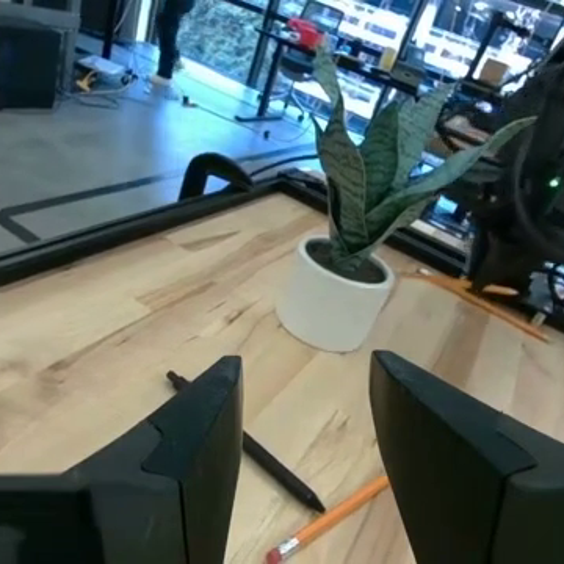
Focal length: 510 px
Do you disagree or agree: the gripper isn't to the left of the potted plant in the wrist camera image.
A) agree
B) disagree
B
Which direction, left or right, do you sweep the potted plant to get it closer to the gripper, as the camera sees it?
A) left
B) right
A
